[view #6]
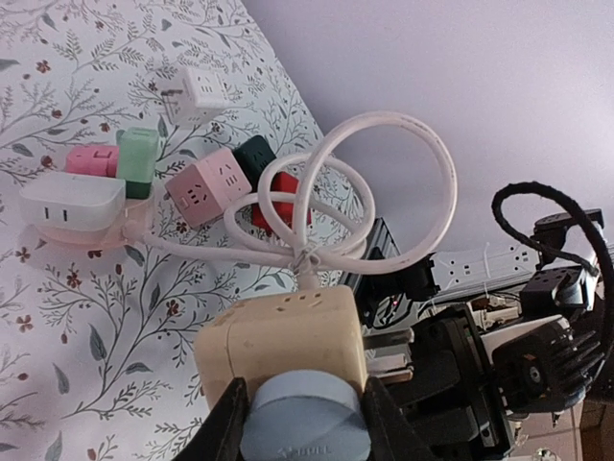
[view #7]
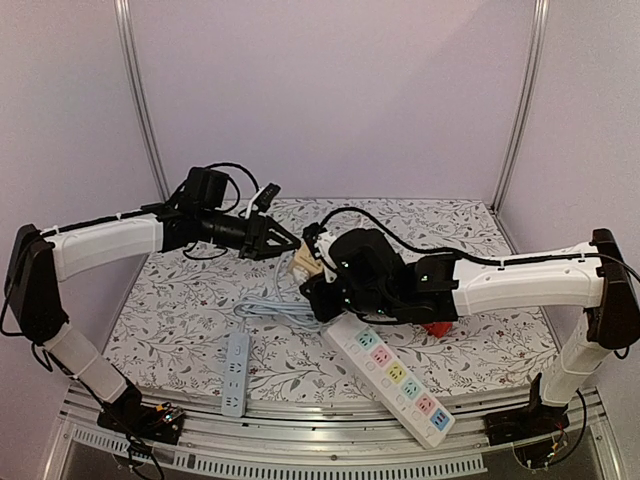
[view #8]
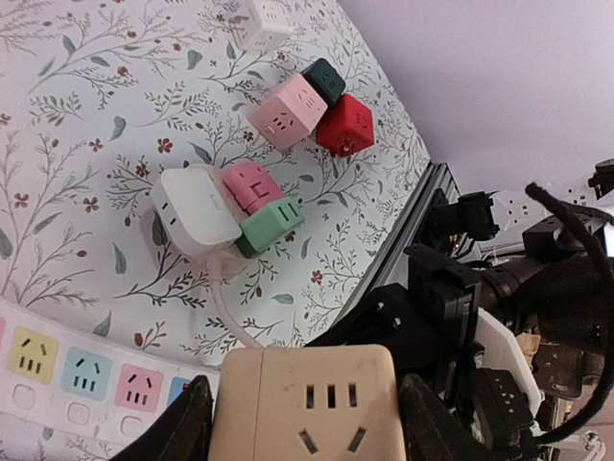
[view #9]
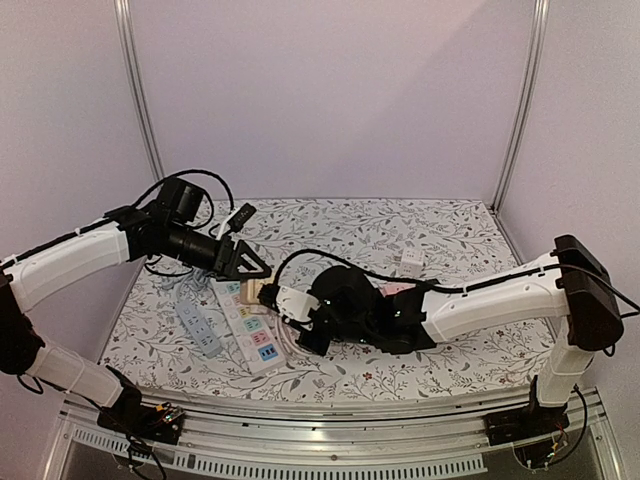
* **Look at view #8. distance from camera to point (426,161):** 68.9 cm
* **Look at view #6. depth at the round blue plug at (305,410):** 7.5 cm
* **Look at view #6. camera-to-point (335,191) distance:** 65.6 cm
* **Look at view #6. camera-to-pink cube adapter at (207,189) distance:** 31.2 cm
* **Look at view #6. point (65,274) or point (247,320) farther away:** point (65,274)
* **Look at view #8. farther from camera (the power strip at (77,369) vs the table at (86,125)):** the table
